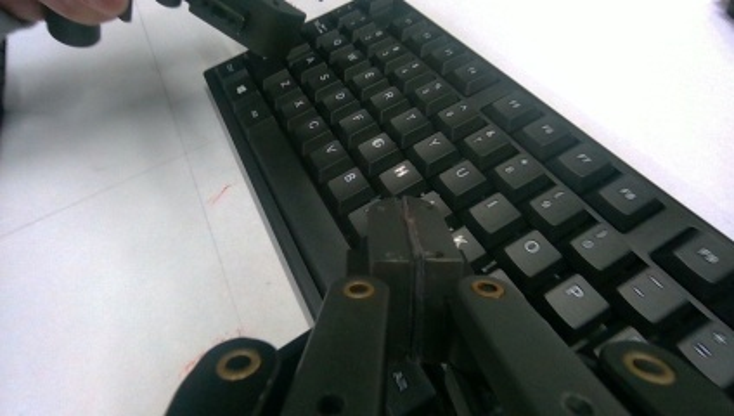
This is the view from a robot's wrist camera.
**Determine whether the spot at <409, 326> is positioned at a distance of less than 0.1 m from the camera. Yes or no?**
yes

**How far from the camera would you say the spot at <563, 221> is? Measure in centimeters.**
12.6 cm

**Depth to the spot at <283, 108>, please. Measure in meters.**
0.185 m

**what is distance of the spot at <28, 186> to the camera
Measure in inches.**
8.3 in

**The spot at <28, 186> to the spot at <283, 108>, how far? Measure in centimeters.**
15.6 cm

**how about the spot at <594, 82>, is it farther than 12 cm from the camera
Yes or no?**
yes

